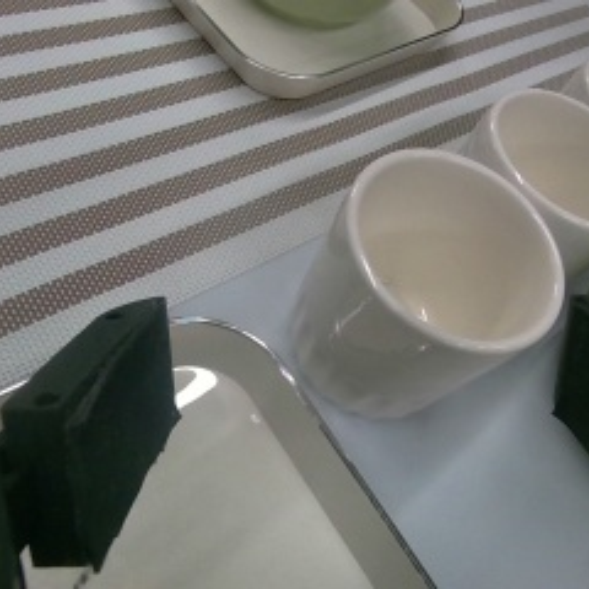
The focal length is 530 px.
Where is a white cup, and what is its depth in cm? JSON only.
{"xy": [430, 290], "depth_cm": 19.1}
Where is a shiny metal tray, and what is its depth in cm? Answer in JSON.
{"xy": [290, 57], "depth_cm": 25.7}
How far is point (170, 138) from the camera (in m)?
0.215
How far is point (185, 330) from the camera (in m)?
0.156
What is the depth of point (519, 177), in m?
0.159
